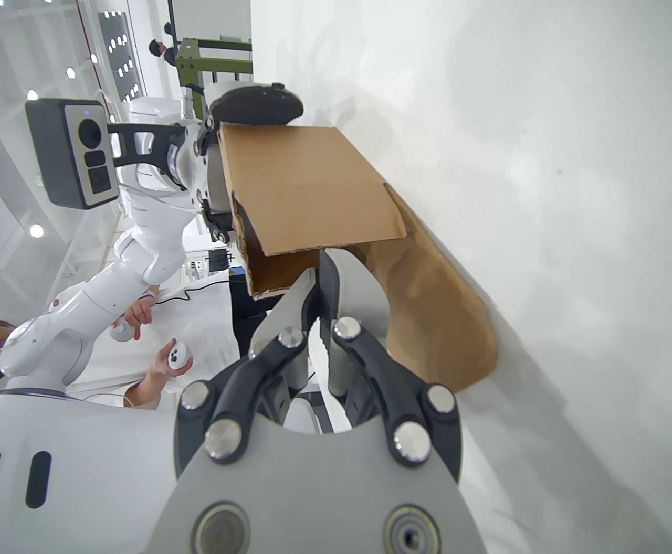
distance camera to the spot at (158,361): 667 mm
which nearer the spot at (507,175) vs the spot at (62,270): The spot at (507,175)
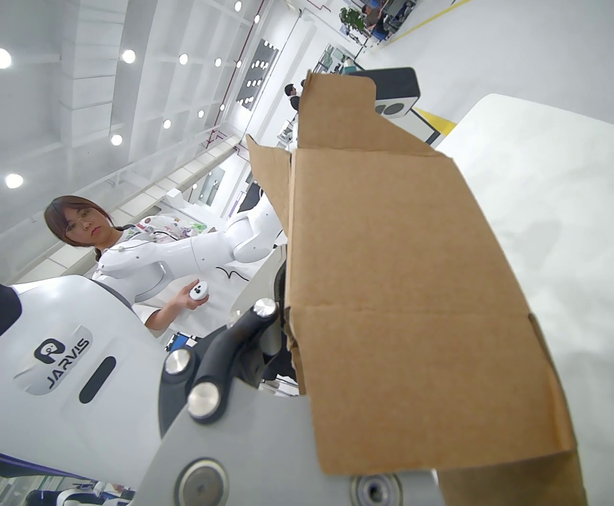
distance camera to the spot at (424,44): 2424 mm
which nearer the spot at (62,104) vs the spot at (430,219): The spot at (430,219)
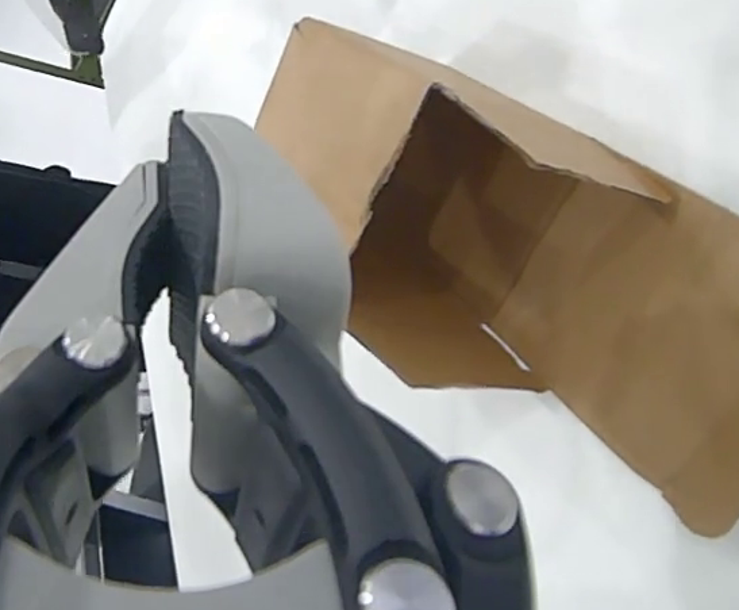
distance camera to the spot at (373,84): 208 mm
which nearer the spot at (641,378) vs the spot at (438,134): The spot at (641,378)
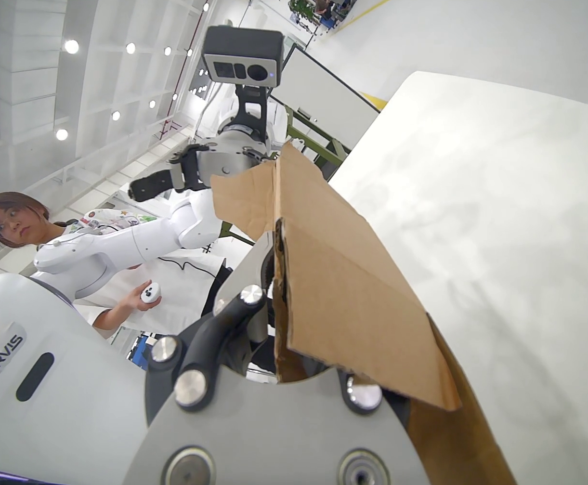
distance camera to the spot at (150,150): 5958 mm
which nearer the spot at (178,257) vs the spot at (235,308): The spot at (235,308)
